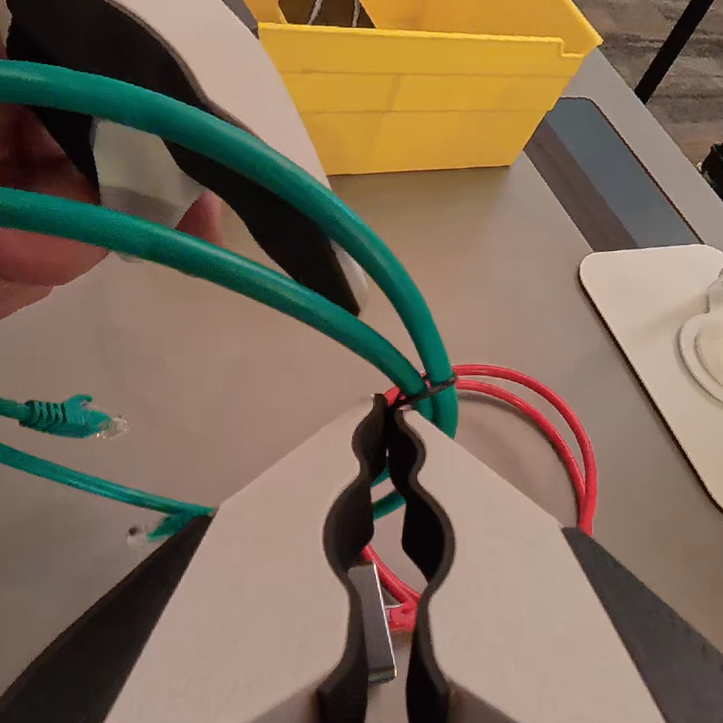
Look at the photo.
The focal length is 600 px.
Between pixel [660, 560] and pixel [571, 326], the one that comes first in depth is pixel [660, 560].
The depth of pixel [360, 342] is twelve centimetres.
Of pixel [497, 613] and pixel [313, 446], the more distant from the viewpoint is pixel [313, 446].
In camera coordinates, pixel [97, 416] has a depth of nineteen centimetres.
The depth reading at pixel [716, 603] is thirty-one centimetres.
